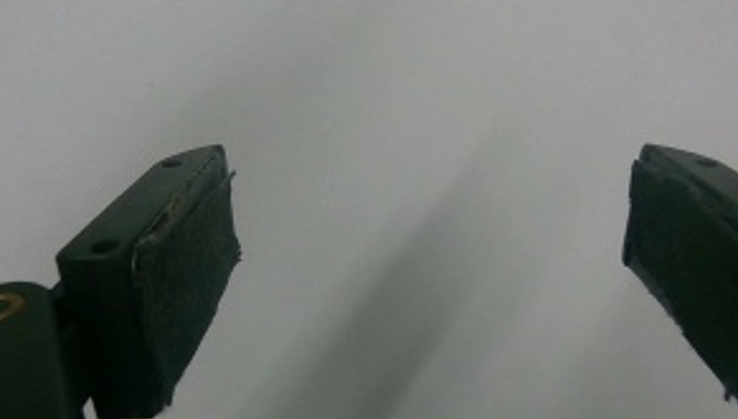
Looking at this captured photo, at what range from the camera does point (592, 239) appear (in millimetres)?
155

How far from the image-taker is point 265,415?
0.141 meters

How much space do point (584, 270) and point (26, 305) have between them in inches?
5.22

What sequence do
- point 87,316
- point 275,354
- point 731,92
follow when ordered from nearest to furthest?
point 87,316 → point 275,354 → point 731,92

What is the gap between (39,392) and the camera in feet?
0.189

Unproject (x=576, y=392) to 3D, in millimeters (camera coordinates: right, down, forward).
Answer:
(55, 48, 145)

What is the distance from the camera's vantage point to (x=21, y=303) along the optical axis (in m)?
0.070

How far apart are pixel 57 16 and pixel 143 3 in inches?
0.97

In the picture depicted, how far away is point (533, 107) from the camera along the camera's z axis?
0.536 ft

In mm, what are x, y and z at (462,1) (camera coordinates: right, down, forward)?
(30, -66, 170)

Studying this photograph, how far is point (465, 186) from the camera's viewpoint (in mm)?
157

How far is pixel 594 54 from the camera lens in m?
0.168

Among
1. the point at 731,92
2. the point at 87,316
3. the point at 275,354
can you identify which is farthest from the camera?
the point at 731,92

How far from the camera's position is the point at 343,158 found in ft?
0.516

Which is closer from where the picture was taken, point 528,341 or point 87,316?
point 87,316

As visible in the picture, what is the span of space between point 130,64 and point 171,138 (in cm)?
2.6

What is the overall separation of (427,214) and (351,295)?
31 mm

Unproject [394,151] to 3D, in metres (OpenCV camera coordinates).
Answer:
(0.007, -0.017, 0.158)

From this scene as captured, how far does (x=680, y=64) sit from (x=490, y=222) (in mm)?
83

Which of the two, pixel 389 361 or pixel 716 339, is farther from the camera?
pixel 389 361

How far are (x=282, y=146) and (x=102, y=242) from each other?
88mm

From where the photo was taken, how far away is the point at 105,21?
0.533ft
